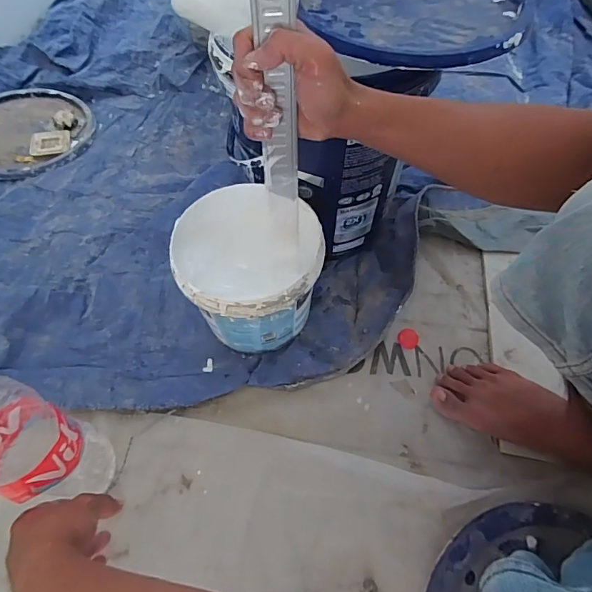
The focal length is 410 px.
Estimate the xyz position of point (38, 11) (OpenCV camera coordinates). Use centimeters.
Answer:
(-119.3, -132.5, 175.5)

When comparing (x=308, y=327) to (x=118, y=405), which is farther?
(x=308, y=327)

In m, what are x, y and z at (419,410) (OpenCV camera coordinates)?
(0.177, 0.160, 0.622)

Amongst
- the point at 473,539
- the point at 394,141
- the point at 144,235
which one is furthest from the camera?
the point at 144,235

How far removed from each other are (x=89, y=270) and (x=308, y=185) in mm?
425

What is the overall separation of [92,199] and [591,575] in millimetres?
869

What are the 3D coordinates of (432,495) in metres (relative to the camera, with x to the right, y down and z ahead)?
(0.171, 0.245, 0.555)

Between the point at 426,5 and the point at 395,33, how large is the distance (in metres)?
0.088

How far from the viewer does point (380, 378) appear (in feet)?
2.107

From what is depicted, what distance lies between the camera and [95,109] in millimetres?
964

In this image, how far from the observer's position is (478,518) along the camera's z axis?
0.530m

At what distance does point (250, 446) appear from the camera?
58.8 centimetres

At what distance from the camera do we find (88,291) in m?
0.710

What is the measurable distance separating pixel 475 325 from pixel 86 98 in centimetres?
102.0

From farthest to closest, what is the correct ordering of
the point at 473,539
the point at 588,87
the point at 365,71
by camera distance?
the point at 588,87, the point at 473,539, the point at 365,71

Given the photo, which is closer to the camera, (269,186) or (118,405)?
(269,186)

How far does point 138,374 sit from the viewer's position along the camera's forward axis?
2.079ft

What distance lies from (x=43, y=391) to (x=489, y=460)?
24.66 inches

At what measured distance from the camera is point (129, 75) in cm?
100.7

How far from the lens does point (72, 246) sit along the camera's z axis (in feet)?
2.429

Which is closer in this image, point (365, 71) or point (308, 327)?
point (365, 71)

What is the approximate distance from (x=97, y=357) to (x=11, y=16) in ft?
6.547

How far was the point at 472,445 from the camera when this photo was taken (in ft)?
1.966
